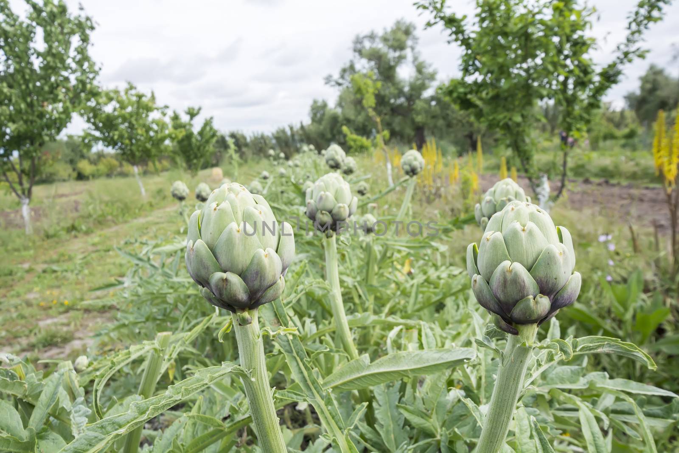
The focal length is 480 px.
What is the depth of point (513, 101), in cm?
202.8
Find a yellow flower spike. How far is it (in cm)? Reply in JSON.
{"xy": [658, 141], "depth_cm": 165.1}
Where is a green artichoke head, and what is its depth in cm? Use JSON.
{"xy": [523, 267], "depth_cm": 40.3}
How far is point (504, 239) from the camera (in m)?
0.41
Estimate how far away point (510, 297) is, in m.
0.40
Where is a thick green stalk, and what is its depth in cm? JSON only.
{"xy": [337, 296], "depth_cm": 68.2}
